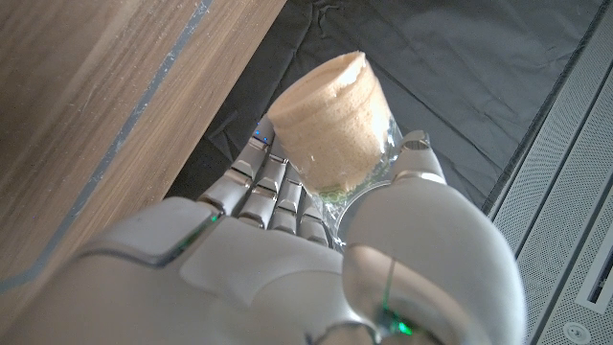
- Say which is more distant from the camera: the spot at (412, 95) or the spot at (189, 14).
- The spot at (412, 95)
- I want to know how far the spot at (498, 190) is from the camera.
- 714 mm
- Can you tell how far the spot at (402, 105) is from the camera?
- 618 mm
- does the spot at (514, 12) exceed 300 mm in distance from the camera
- Yes
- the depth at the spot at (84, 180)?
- 236 mm
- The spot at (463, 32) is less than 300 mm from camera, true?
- No
